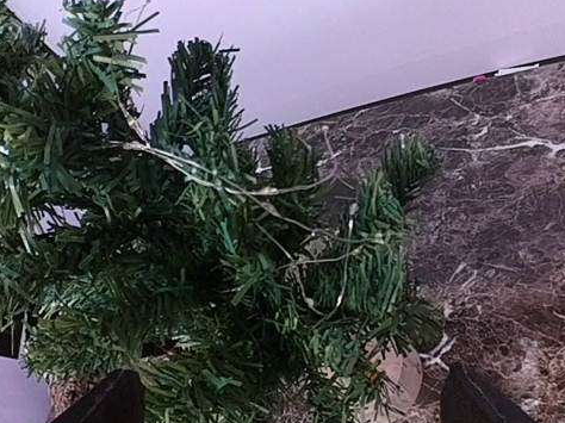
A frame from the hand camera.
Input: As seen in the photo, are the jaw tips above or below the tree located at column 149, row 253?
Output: In the photo, the jaw tips are below the tree located at column 149, row 253.
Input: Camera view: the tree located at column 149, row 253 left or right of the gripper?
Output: Easy: left.
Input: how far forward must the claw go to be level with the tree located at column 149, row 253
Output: 8.3 cm ahead.
